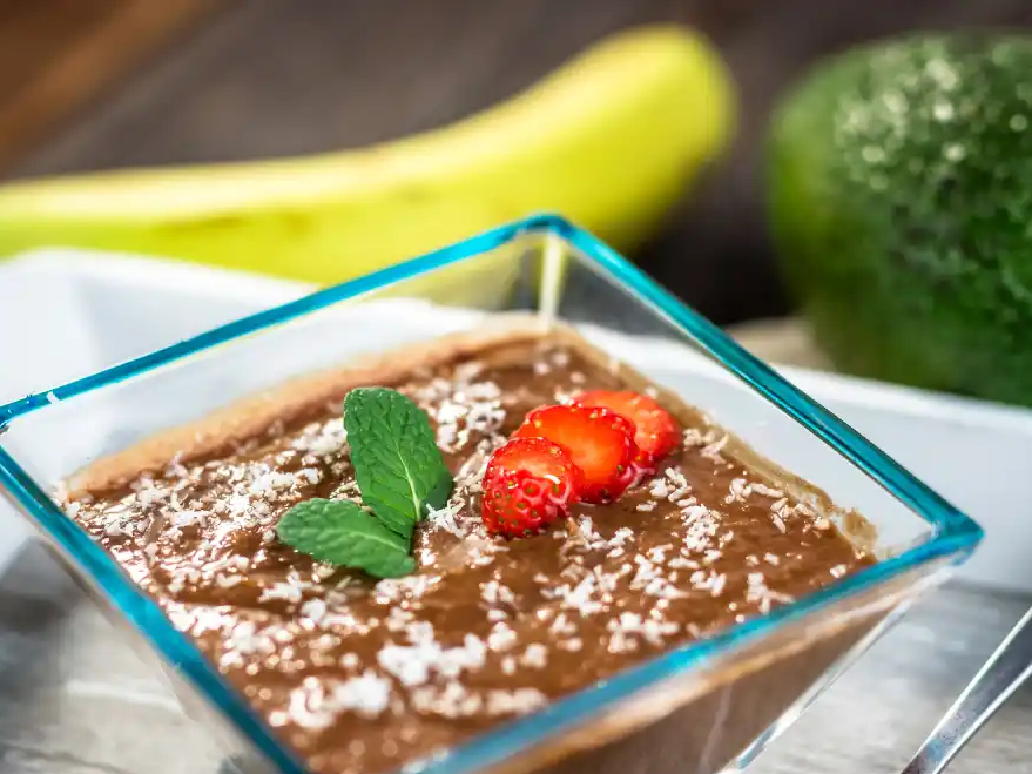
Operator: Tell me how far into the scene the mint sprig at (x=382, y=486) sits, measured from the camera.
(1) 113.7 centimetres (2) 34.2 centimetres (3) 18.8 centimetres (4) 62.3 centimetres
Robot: 2
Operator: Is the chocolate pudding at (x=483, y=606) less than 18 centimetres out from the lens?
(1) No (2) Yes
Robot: 1
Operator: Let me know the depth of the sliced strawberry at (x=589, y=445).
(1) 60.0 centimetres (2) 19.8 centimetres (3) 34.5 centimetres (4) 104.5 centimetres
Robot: 3
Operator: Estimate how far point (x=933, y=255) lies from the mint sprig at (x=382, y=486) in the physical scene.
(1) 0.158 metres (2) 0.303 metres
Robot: 1
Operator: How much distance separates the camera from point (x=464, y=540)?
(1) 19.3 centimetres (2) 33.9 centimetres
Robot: 2
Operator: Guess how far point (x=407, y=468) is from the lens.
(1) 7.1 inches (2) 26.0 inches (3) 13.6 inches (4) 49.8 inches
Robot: 3
